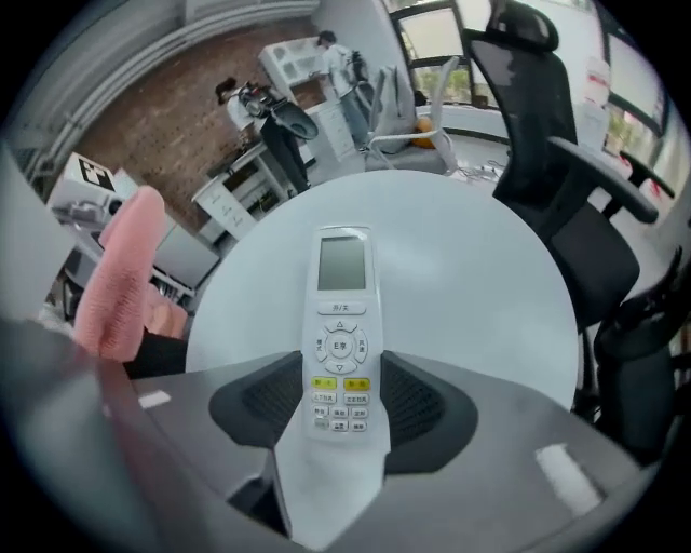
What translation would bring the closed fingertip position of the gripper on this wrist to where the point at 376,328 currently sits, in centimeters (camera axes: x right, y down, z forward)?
(3.0, -1.4, 0.4)

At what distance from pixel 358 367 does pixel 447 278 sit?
10.4cm

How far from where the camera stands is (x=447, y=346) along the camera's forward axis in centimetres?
10.3

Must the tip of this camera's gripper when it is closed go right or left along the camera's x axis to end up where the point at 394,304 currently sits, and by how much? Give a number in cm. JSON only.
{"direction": "right", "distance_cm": 5.1}

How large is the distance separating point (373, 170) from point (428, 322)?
939mm

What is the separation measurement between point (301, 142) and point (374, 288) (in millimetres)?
2884

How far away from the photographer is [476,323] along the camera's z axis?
101 millimetres

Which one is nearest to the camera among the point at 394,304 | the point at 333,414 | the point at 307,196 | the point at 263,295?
the point at 333,414

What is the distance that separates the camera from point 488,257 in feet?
0.393

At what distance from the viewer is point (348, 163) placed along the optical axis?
1.979m

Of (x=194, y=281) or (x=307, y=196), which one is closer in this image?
(x=307, y=196)

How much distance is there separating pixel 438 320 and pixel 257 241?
0.978ft

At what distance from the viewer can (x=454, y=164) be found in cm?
60.6

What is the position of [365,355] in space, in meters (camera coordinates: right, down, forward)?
(0.015, 0.058, 0.107)

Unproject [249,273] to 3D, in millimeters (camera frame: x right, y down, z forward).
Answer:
(-147, 1, 235)

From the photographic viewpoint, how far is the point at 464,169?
1203 mm

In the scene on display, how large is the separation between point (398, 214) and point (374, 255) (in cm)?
9.5

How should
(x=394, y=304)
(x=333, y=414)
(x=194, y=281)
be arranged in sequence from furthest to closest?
(x=194, y=281), (x=394, y=304), (x=333, y=414)

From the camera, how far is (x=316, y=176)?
2066mm

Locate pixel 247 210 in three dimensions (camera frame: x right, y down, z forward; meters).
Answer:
(-1.256, -0.824, 1.877)

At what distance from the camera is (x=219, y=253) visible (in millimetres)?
1914

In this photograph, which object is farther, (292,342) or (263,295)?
(263,295)

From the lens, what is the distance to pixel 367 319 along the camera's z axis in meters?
0.112

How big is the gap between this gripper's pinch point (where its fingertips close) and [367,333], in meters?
0.026

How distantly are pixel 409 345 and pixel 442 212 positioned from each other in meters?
0.147

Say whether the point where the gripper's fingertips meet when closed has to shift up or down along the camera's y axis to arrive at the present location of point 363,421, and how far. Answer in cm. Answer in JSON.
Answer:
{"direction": "down", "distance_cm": 5.7}
